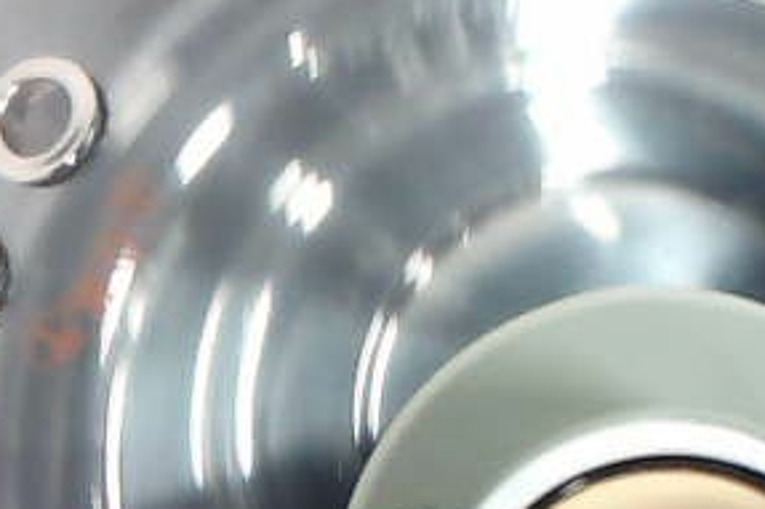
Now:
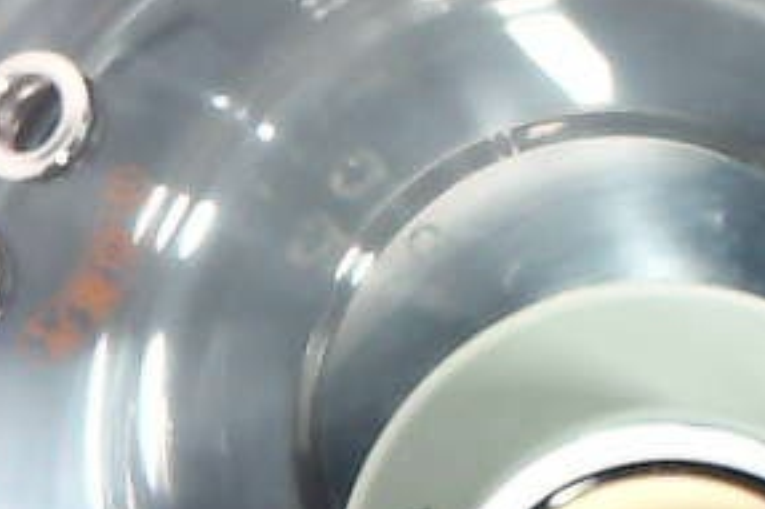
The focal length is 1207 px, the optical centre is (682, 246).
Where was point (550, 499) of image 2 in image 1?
moved
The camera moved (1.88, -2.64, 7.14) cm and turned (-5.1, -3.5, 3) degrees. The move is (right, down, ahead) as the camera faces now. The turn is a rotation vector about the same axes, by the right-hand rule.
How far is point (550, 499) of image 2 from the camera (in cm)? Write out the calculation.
Same point in image 1: it moved, so can't triangulate
Depth by eye ≈ 10.9 cm
